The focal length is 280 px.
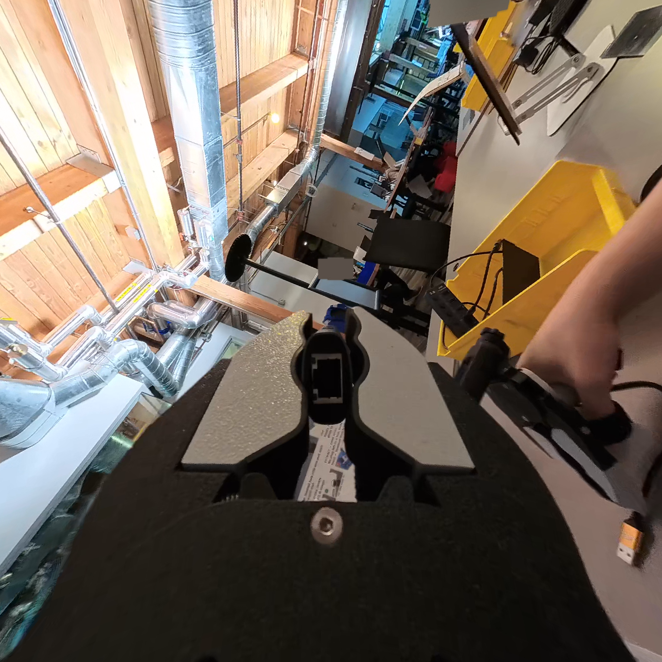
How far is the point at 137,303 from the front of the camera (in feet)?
9.088

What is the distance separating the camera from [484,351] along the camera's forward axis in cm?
27.6

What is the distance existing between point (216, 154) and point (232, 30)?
82.44 inches

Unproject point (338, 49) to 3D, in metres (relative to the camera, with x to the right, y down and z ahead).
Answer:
(0.125, -4.748, 4.690)

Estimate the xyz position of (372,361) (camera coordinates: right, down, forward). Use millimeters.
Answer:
(14, 10, 94)

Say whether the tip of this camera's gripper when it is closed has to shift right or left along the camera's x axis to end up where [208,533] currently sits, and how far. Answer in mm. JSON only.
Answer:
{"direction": "left", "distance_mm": 20}

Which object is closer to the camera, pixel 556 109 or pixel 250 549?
pixel 250 549

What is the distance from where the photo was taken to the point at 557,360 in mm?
256

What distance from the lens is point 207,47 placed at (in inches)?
78.11

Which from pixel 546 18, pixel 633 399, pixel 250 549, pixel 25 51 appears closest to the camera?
pixel 250 549

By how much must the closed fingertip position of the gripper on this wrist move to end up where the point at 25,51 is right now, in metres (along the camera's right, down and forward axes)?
(-1.929, -1.758, 1.610)

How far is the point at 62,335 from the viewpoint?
2.330 meters

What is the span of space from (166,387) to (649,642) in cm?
368.4

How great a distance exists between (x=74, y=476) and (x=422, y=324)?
11.313ft

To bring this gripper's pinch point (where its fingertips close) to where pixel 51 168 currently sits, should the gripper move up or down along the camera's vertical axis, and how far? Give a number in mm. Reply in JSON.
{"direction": "up", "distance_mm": 1244}

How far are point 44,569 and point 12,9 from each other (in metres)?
4.685

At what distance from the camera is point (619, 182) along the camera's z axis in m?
0.379

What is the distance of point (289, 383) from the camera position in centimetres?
8.5

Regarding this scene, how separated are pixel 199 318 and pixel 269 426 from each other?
3662mm

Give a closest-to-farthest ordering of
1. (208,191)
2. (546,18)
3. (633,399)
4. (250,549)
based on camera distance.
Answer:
(250,549) < (633,399) < (546,18) < (208,191)

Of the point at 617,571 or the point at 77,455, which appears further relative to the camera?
the point at 77,455

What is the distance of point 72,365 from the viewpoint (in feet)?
7.445

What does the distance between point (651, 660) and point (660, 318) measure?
11.58 inches

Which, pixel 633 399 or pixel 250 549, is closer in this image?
pixel 250 549

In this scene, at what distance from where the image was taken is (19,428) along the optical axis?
201.0 cm

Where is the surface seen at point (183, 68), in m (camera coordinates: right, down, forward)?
(-1.030, -1.841, 1.945)

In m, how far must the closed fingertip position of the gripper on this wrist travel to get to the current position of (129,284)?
3.857
